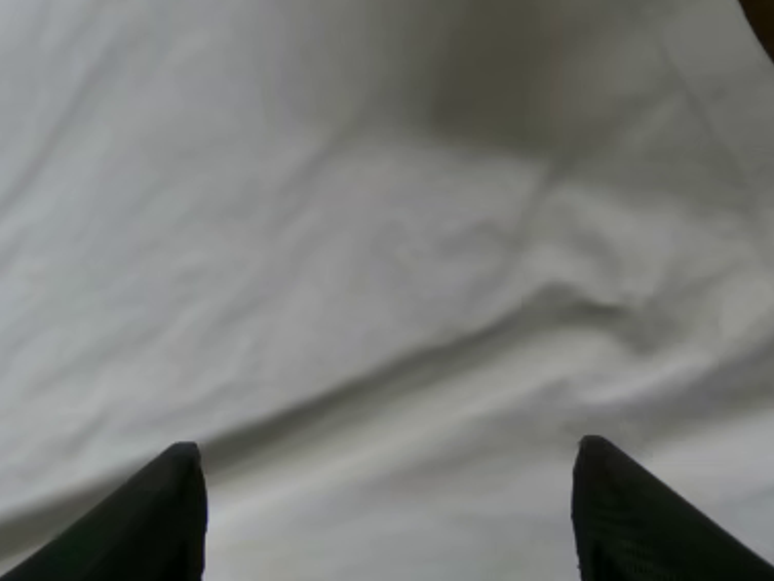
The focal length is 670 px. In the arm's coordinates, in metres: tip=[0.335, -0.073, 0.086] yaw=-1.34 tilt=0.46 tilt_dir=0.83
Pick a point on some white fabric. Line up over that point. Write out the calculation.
White fabric: pixel (319, 177)
Going straight down, the gripper lands at: (478, 355)
Error right in the picture ≈ -0.048 m
Error up in the picture ≈ 0.050 m
Picture right, in the arm's axes = (cos(yaw), sin(yaw)) = (cos(-1.34), sin(-1.34)) = (0.229, -0.973)
Picture up, in the arm's axes = (-sin(yaw), cos(yaw)) = (0.973, 0.229)
Move = error right × picture right + error up × picture up = -0.048 × (0.229, -0.973) + 0.050 × (0.973, 0.229) = (0.038, 0.058) m
Target = tip + move = (0.335, -0.073) + (0.038, 0.058) = (0.373, -0.015) m
Distance to move = √(0.038² + 0.058²) = 0.069 m
Lined up before moving (within 0.02 m)? 0.069 ≥ 0.02, so no
